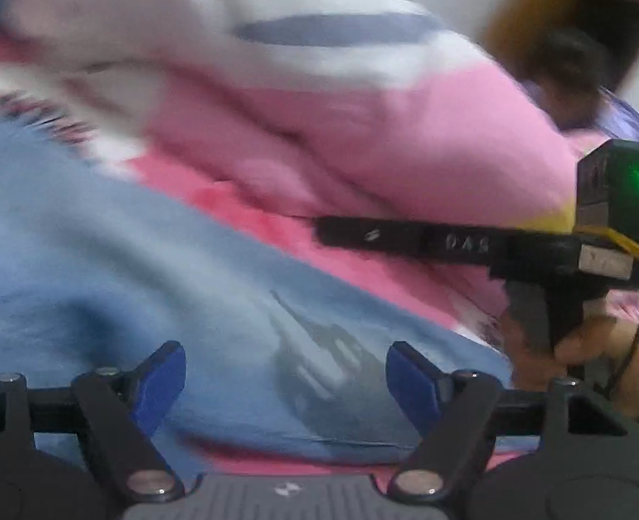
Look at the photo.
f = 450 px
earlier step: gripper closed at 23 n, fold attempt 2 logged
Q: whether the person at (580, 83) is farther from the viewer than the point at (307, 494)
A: yes
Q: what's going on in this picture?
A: a gripper with two open jaws is over some blue denim-like fabric on a bed or pile of bedding, with a hand holding another black device on the right.
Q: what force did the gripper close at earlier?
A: 23 n
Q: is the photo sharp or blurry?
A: fairly blurry
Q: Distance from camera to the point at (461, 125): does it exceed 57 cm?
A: no
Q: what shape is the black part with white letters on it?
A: it's a long, thin, straight bar.
